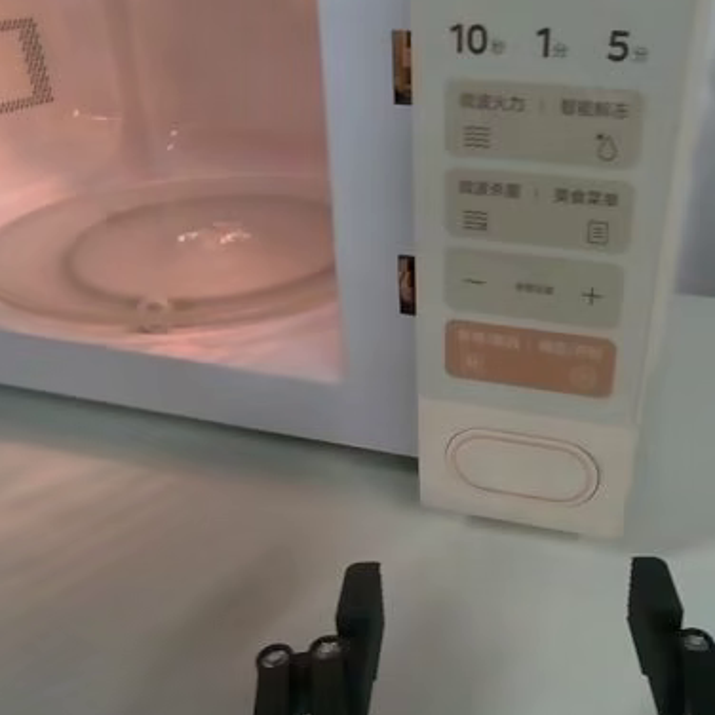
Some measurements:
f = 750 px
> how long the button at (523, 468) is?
I'd put the button at (523, 468) at 5.7cm.
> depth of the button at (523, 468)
27.9cm, roughly.
